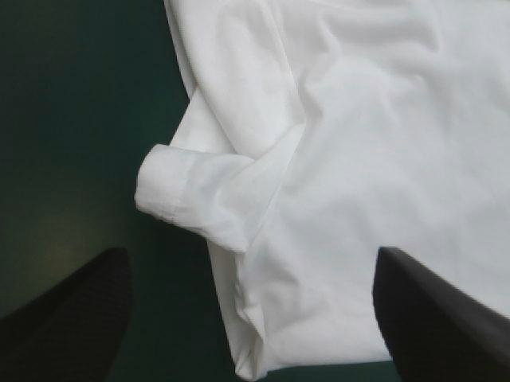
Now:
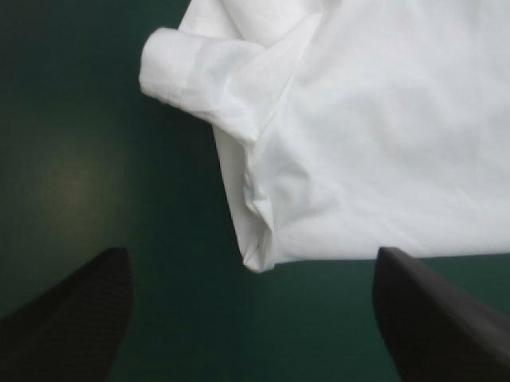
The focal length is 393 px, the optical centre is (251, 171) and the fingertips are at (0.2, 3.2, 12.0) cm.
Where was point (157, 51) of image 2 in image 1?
[152, 171]
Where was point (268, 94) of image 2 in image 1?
[257, 204]
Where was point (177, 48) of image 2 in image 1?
[170, 167]
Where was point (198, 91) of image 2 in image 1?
[190, 208]
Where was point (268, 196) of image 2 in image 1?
[259, 304]
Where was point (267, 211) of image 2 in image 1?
[258, 319]
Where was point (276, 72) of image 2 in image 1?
[264, 183]
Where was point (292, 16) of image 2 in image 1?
[279, 128]
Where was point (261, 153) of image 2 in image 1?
[251, 263]
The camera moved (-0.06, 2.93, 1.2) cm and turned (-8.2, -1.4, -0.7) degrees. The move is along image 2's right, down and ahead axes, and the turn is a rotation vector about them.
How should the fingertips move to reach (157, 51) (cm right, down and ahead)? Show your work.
Same point in image 1: (152, 171)
Lens distortion: small
Without the rotation = (152, 171) rotated by (8.2, 1.4, 0.7) degrees = (162, 113)
Disparity in y = 113 - 51 = 62 px
Pixels from centre = 113 - 171 = -58 px
Depth = (focal length * move down - pixels from centre * move ahead) / disparity = (393 * 2.93 - (-58) * 1.2) / 62 = (1151.49 - (-69.6)) / 62 = 1221.09 / 62 = 19.7 cm
Right of the camera = (x - centre x) * depth / focal length = (157 - 251) * 19.7 / 393 = -4.7 cm
Down from the camera = (y - centre y) * depth / focal length = (51 - 171) * 19.7 / 393 = -6.0 cm
Offset = (right, down, depth) - fingertips = (-4.7, -6.0, 19.7) - (0.2, 3.2, 12.0) = (-4.9, -9.2, 7.7) cm
Is that point where the fingertips would close? no
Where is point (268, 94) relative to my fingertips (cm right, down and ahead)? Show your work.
Same point in image 1: (257, 204)
Lens distortion: small
Without the rotation = (257, 204) rotated by (8.2, 1.4, 0.7) degrees = (267, 148)
Disparity in y = 148 - 94 = 54 px
Pixels from centre = 148 - 171 = -23 px
Depth = (focal length * move down - pixels from centre * move ahead) / disparity = (393 * 2.93 - (-23) * 1.2) / 54 = (1151.49 - (-27.6)) / 54 = 1179.09 / 54 = 21.8 cm
Right of the camera = (x - centre x) * depth / focal length = (268 - 251) * 21.8 / 393 = 0.9 cm
Down from the camera = (y - centre y) * depth / focal length = (94 - 171) * 21.8 / 393 = -4.3 cm
Offset = (right, down, depth) - fingertips = (0.9, -4.3, 21.8) - (0.2, 3.2, 12.0) = (0.7, -7.5, 9.8) cm
Is that point where the fingertips would close? no
